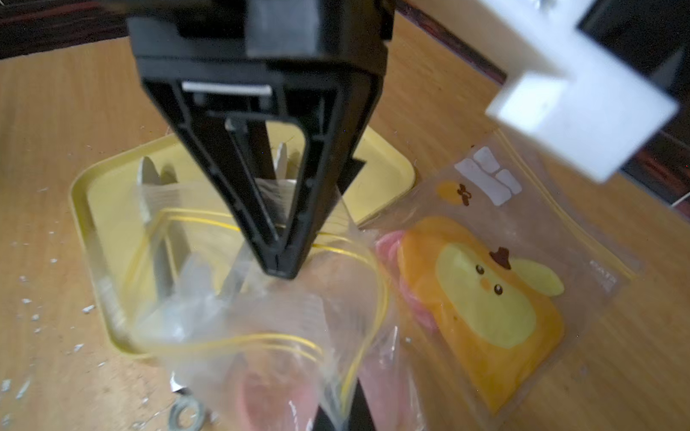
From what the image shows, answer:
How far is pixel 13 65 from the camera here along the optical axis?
42.5 centimetres

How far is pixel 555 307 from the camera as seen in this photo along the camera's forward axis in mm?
233

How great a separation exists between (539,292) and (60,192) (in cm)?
46.5

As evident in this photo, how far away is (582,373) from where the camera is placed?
215mm

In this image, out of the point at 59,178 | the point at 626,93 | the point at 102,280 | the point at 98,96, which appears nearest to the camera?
the point at 626,93

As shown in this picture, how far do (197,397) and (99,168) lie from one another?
10.13 inches

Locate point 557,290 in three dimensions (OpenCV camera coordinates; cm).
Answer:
(17.6, 5.9, 24.2)

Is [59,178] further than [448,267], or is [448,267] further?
[59,178]

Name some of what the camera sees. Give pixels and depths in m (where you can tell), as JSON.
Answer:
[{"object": "printed bag", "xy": [489, 293], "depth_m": 0.219}, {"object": "clear bag", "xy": [275, 329]}, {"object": "yellow tray", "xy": [387, 165], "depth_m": 0.333}]

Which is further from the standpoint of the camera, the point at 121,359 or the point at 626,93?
the point at 121,359

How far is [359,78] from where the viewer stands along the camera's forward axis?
3.29 inches

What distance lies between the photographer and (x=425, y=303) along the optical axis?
0.218m

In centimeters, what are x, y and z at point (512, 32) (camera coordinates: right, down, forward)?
(3.7, -3.8, 6.7)

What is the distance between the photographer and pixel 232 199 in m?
0.107

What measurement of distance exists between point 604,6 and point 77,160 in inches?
17.45

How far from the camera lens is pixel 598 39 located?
6.6cm

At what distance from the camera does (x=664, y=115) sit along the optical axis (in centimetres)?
6.6

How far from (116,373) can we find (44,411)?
0.045 metres
